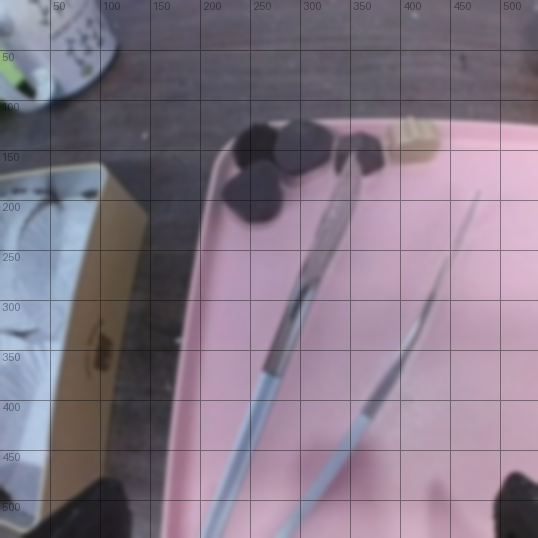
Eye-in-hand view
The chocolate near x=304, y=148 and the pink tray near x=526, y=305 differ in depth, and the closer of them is the pink tray.
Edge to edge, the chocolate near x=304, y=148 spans 0.031 metres.
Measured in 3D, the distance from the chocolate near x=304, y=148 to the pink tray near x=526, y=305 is 0.143 metres.
